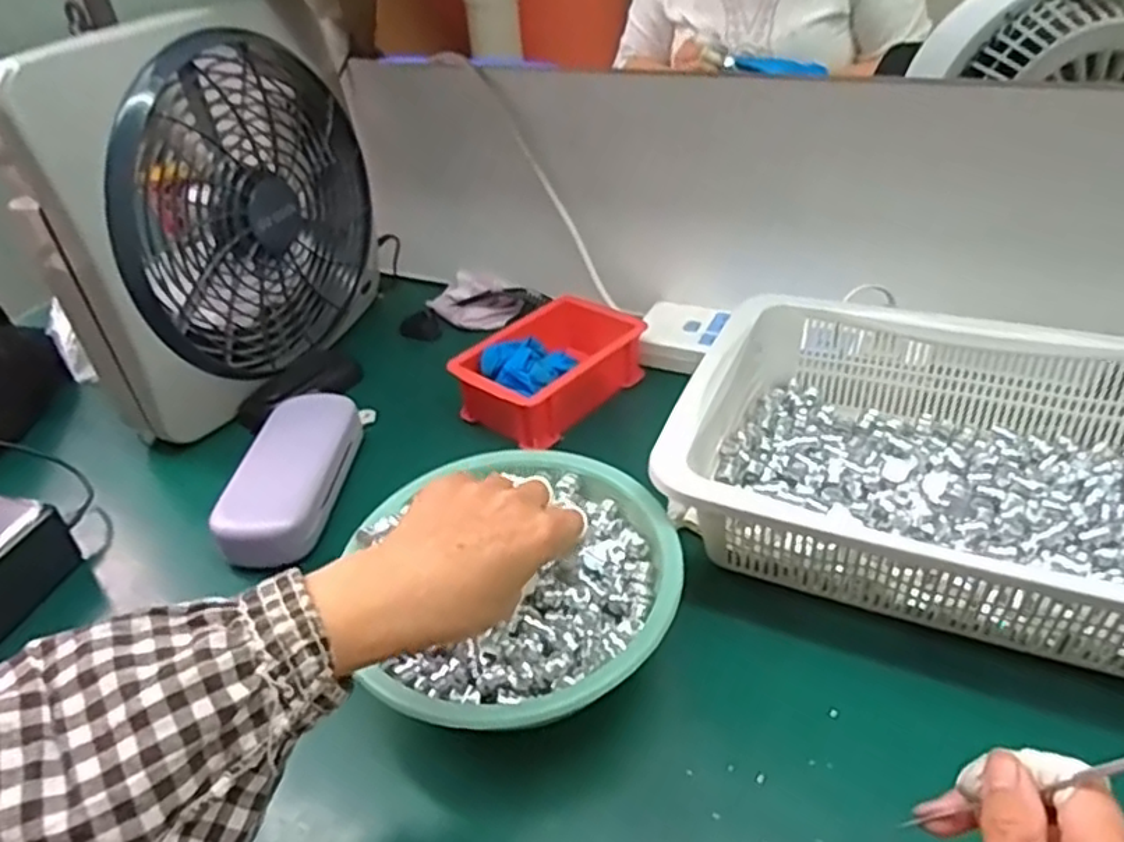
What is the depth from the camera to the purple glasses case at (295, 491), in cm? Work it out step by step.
Opposite edges: (342, 395), (239, 567)
Real size across the line of sight ~ 14.5 cm
Size in the image = sqrt((342 - 239)**2 + (567 - 395)**2) = 200 px
Focal length ~ 770 px
Depth = focal length * real size / size in the image = 770 * 14.5 / 200 = 55.8 cm
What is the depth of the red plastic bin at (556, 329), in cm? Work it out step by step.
Opposite edges: (467, 421), (642, 320)
Real size across the line of sight ~ 16.7 cm
Size in the image = sqrt((642 - 467)**2 + (421 - 320)**2) = 202 px
Depth = focal length * real size / size in the image = 770 * 16.7 / 202 = 63.7 cm
